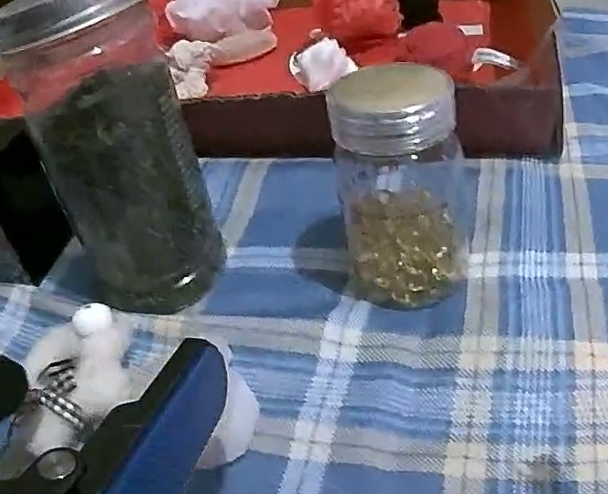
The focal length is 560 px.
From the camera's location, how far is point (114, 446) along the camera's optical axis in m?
0.083

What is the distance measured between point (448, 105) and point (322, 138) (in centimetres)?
11.7

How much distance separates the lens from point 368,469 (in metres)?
0.155

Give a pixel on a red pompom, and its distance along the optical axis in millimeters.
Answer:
[356, 5], 349 millimeters

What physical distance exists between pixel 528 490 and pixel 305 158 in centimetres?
19.0

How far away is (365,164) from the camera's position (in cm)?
17.0

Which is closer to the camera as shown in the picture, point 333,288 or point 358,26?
point 333,288

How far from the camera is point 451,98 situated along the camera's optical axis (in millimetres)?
161

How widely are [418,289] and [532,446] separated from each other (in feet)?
0.230

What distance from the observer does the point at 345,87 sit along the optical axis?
17.2 cm

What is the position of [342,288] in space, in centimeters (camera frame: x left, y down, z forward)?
(-1.4, 1.6, 21.4)

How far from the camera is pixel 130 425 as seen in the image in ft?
0.291

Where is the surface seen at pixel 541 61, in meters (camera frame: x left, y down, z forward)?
(-0.100, -0.079, 0.216)

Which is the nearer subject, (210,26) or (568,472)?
(568,472)

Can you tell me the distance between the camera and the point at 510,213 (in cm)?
22.6

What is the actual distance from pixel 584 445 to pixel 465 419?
0.121 feet

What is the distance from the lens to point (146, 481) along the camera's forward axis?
8.4cm

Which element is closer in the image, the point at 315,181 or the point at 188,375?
the point at 188,375
